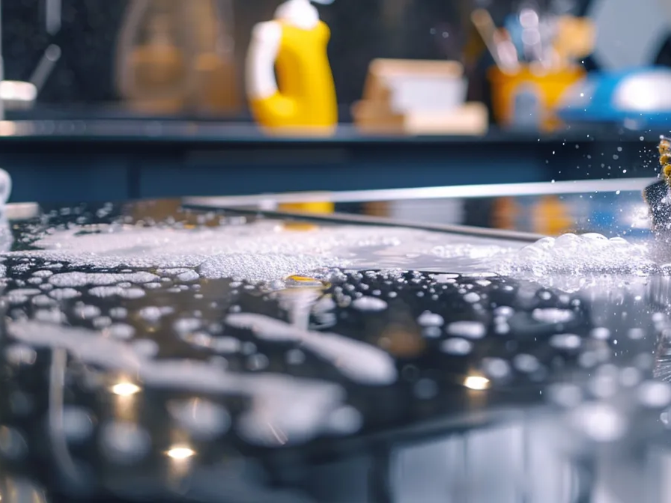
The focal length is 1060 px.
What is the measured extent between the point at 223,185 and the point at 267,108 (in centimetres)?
53

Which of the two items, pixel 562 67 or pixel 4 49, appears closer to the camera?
pixel 4 49

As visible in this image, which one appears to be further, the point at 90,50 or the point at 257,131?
the point at 90,50

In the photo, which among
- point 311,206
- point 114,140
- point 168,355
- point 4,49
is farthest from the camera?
point 4,49

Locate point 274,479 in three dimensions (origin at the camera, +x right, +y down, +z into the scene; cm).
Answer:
(-1, 5, 23)

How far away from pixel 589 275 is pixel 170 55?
2.11m

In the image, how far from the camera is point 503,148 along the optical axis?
7.03 ft

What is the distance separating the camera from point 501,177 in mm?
2138

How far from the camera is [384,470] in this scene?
0.24 m

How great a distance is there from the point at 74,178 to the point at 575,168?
1.05 metres

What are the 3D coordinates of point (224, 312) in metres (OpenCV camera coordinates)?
(-0.05, 0.02, 0.44)

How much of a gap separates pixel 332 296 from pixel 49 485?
261mm

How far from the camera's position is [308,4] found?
2507mm

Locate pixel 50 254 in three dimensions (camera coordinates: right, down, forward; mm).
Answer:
(-169, 2, 648)

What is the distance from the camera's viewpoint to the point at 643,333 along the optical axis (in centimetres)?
39

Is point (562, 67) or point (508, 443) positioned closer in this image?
point (508, 443)

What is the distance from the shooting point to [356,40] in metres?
2.81

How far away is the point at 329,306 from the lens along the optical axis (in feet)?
1.48

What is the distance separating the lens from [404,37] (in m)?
2.92

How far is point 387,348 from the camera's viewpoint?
1.20 ft

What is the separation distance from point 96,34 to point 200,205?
4.81ft

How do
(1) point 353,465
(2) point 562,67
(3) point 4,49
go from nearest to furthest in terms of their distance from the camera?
(1) point 353,465 → (3) point 4,49 → (2) point 562,67

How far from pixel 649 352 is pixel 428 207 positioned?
29.2 inches
